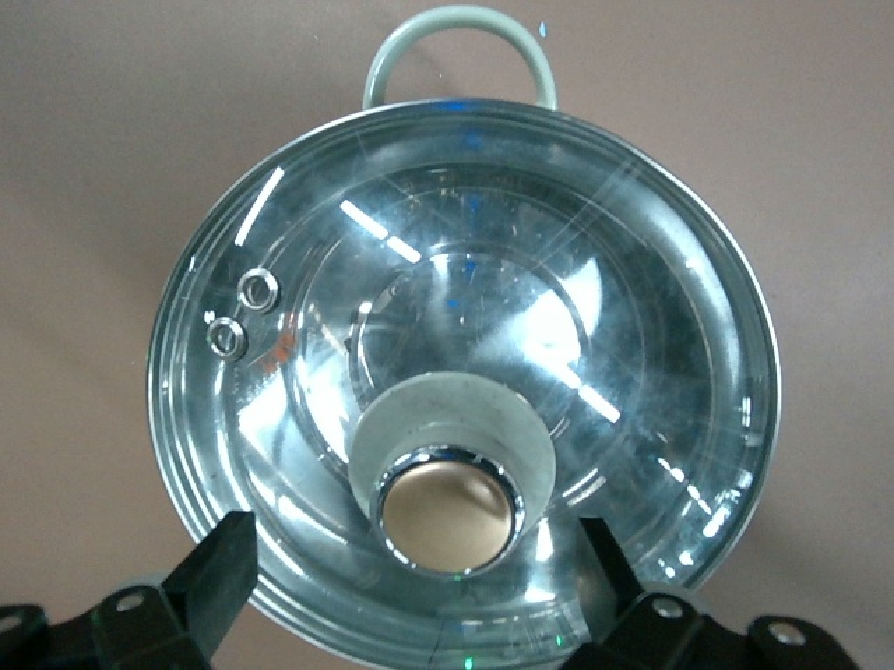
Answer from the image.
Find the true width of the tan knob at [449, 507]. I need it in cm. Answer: 3.8 centimetres
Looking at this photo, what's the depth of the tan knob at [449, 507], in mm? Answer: 151 millimetres
